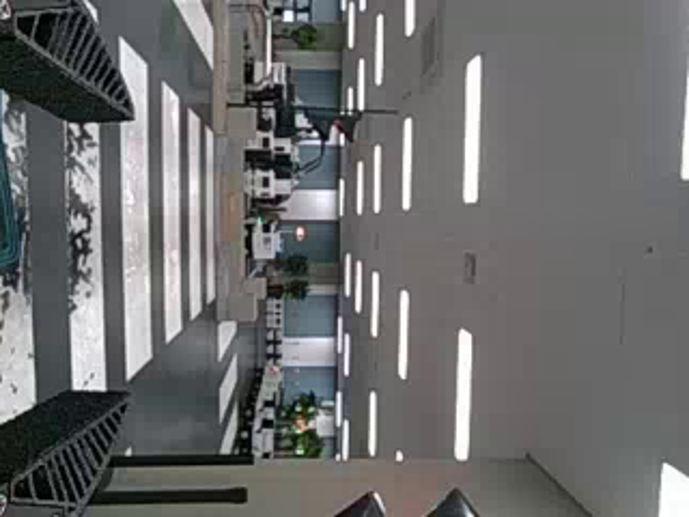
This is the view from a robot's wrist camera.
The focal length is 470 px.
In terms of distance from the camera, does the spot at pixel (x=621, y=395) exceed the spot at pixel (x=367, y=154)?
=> No
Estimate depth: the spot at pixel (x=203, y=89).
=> 5.38 m
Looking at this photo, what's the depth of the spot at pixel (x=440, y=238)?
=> 5.13 m
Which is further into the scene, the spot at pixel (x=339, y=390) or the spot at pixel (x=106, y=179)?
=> The spot at pixel (x=339, y=390)
